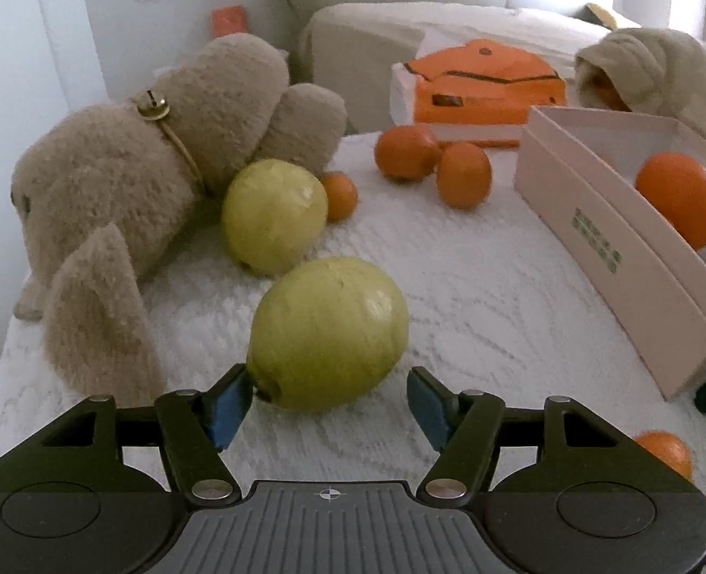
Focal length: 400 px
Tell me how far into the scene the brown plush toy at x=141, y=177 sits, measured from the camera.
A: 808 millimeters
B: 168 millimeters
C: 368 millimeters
B
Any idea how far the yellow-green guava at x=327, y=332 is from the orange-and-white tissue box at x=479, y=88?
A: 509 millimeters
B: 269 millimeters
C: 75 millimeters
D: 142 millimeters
B
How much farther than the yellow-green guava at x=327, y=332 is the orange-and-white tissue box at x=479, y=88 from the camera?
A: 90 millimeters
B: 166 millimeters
B
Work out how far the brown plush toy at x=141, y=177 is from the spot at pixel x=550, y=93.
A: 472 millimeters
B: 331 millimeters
B
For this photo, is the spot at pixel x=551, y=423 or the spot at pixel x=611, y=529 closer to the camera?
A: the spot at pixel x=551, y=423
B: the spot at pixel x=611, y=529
B
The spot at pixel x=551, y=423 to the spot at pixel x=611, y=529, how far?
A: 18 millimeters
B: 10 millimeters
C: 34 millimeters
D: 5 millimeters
C
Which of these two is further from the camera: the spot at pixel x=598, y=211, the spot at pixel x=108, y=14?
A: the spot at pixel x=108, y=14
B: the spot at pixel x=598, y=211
A
